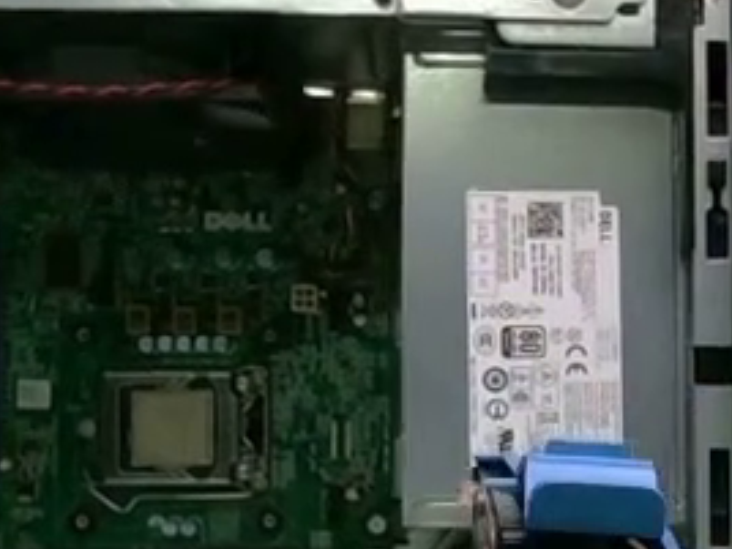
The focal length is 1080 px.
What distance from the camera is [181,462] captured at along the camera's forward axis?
435mm

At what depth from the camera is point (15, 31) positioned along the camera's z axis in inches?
12.27

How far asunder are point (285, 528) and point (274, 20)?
0.214 metres

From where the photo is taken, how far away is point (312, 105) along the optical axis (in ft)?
1.234

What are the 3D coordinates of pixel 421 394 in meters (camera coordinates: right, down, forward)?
(0.016, 0.033, 0.297)

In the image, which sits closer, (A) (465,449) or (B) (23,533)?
(A) (465,449)

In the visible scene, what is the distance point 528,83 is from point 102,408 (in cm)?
22.7

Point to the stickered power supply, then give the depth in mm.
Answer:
(542, 340), 297 mm

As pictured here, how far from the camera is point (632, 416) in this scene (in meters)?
0.292

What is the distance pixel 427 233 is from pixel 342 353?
146 mm

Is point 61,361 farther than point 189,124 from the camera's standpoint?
Yes

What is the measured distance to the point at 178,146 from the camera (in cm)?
37.4

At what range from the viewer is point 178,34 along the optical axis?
0.308m

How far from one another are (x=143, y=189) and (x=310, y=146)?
3.46 inches

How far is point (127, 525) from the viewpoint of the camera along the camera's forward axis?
1.434 ft

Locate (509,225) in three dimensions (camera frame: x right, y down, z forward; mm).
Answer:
(40, -13, 302)

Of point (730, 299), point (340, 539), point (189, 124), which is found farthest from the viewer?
point (340, 539)

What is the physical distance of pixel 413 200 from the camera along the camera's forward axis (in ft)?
0.999
